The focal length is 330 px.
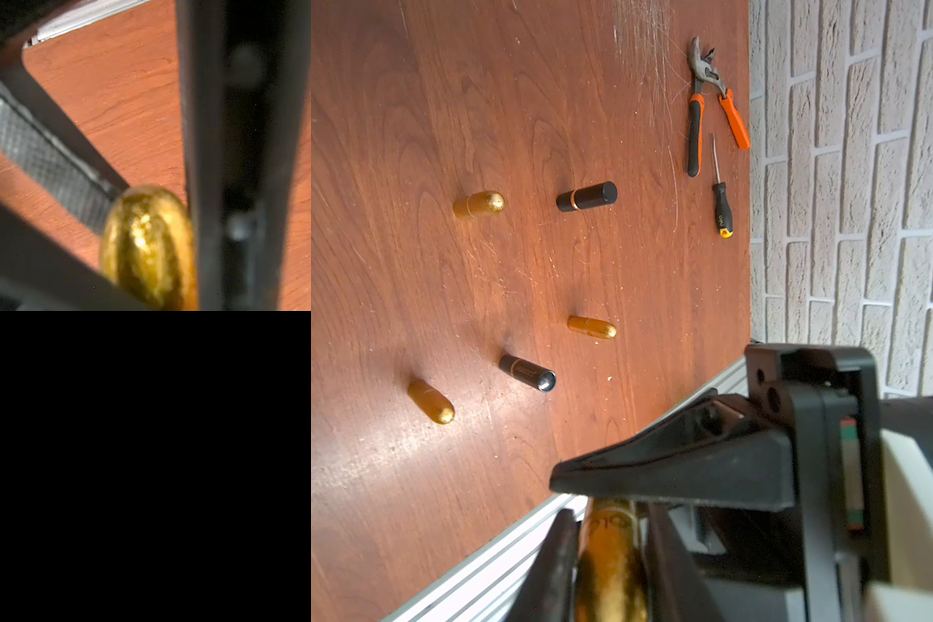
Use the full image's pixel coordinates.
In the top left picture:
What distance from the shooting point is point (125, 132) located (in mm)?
418

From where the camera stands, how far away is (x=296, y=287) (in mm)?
305

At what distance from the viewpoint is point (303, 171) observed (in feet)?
1.153

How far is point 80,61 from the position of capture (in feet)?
1.590

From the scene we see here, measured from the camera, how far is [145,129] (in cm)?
41.4

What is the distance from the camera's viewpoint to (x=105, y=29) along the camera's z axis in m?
0.501
